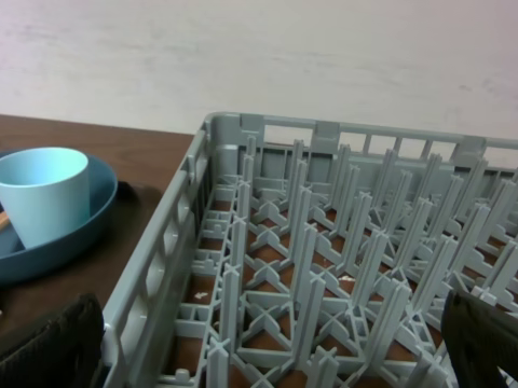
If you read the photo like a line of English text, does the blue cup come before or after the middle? Before
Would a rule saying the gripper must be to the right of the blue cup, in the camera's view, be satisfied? Yes
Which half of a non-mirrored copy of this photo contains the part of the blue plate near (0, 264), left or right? Left
